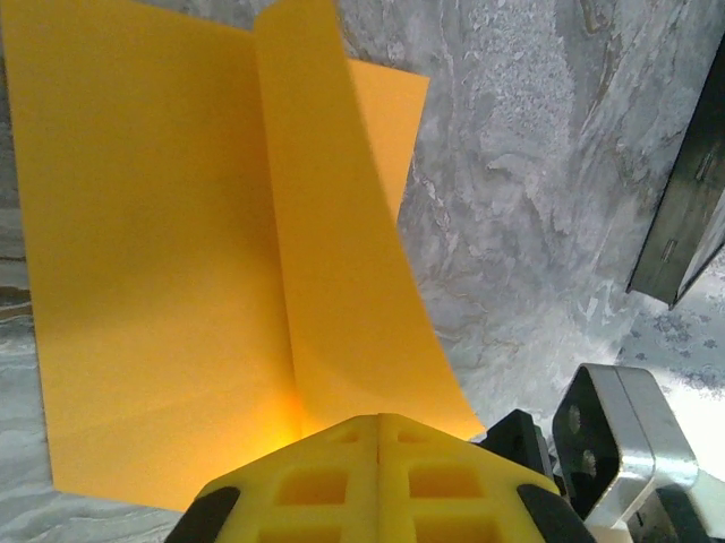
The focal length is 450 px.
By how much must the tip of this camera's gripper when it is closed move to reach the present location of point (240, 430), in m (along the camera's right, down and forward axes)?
(-0.041, 0.014, 0.044)

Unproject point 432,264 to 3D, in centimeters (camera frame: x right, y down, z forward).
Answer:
(2.5, -0.3, 17.5)

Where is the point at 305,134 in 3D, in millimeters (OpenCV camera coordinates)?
(-13, -29, 93)

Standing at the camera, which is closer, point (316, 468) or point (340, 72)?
point (316, 468)

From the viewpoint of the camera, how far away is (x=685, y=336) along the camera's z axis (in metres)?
0.613

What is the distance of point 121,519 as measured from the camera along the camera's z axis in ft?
0.392

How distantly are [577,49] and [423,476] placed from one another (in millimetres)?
189

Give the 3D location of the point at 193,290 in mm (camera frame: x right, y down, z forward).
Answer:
(-41, 4, 105)

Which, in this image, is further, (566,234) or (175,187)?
(566,234)

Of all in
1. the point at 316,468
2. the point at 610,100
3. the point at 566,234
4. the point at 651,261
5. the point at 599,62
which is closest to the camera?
the point at 316,468

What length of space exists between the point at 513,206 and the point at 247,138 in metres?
0.140

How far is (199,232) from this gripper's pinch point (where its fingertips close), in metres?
0.059

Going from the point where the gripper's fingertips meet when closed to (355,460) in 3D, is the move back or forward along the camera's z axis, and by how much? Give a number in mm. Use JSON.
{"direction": "back", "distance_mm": 23}

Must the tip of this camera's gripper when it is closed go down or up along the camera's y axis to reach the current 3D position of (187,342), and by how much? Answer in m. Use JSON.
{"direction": "up", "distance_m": 0.018}

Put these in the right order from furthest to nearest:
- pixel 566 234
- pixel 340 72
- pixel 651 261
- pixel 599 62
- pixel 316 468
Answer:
pixel 651 261, pixel 566 234, pixel 599 62, pixel 340 72, pixel 316 468

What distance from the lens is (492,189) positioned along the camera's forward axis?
0.184 m

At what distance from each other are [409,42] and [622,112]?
0.186 m

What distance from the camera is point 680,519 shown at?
0.397ft

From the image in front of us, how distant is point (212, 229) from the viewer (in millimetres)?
102

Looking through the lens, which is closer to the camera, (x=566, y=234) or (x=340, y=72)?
(x=340, y=72)

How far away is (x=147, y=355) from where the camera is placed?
104 mm

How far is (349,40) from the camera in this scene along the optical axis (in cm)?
10.7

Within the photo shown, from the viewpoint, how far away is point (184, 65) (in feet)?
0.275

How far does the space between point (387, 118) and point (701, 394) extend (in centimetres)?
69.6

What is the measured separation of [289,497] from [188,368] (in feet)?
0.187

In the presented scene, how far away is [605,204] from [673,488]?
0.211 m

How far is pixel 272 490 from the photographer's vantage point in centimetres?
6.3
